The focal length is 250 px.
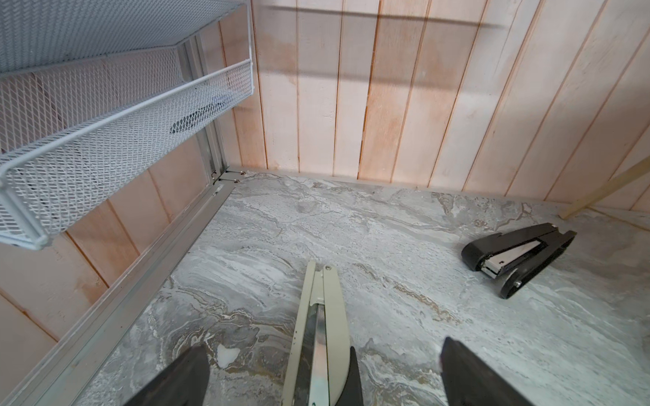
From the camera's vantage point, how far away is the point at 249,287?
0.270 metres

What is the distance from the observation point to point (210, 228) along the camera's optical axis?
343 millimetres

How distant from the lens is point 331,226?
0.353 metres

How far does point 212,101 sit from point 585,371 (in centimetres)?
45.4

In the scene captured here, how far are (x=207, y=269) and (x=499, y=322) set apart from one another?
32.3cm

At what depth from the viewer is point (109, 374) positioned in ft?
0.662

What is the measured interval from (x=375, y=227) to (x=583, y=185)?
0.393 metres

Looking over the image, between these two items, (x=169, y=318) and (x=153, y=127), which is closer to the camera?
(x=153, y=127)

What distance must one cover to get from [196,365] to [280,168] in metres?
0.437

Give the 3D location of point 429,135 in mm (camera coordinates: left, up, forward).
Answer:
(-180, 108, 430)

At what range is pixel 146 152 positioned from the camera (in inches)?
8.30

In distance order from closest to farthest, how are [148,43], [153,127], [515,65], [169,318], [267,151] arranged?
1. [153,127]
2. [169,318]
3. [148,43]
4. [515,65]
5. [267,151]

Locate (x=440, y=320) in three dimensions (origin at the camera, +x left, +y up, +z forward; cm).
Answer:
(-11.9, -11.4, 25.1)

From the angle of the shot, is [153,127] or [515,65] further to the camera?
[515,65]

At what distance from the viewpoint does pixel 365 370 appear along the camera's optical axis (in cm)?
21.1

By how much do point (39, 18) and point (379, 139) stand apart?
39.9 cm

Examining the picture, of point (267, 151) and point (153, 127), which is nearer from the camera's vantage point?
point (153, 127)

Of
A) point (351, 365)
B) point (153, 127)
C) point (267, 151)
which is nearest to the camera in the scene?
point (351, 365)

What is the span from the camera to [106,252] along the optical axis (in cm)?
29.1

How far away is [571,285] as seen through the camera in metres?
0.292

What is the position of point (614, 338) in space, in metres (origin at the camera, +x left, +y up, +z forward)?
(-0.292, -0.128, 0.245)

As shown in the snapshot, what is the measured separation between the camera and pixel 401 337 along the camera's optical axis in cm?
23.6

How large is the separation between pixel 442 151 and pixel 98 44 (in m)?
0.464
